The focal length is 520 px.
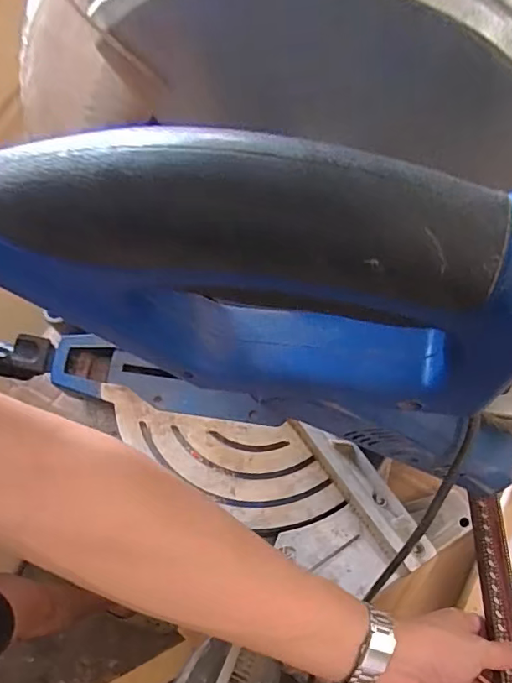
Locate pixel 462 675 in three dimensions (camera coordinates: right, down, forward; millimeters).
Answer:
(144, 232, 301)

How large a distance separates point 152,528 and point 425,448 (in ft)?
0.56

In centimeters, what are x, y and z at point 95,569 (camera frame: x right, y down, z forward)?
(-8.8, 12.7, 27.5)

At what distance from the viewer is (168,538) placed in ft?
0.91

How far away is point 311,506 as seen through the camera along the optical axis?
47.6cm

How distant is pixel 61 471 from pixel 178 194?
173 millimetres

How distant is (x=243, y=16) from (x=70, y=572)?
25.9 cm

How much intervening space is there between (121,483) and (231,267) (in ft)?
0.53

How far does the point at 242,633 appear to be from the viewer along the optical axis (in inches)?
11.08

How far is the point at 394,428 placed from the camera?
0.29 meters

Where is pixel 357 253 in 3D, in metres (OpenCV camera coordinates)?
(0.028, -0.020, 0.150)

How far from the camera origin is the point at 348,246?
0.15 meters

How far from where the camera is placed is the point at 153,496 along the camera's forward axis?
28.1cm

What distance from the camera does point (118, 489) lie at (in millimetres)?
277

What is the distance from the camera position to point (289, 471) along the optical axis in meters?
0.49

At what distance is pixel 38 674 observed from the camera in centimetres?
113.2

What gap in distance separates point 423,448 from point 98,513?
7.61 inches
